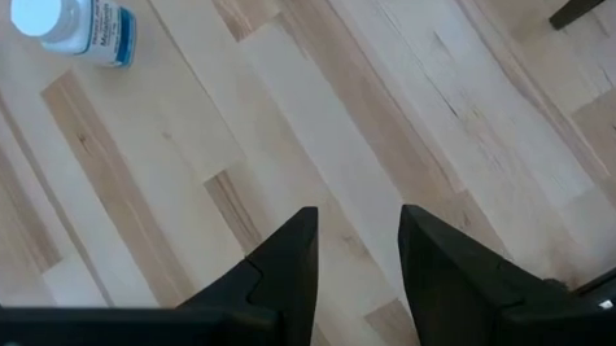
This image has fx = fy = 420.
1. i need the depth for the surface at (389, 239)
[inches]
12.6 inches
2. how far apart the surface at (563, 136) and the surface at (471, 285)
[inches]
11.0 inches
3. What's the distance to the surface at (471, 285) from the camera position in inches?
2.6 inches
4. dist the surface at (68, 218) to the surface at (389, 239) in inches?
11.1 inches
5. whether the surface at (68, 218) is farther from the viewer than the surface at (602, 30)
True or false?
true
6. How far does the surface at (322, 71) lie from the point of view of this shot in inches?
12.8 inches
7. Depth to the surface at (580, 245), please. [inches]
11.5 inches
8. What's the depth of the surface at (563, 136) in this frame in inches?
11.5 inches
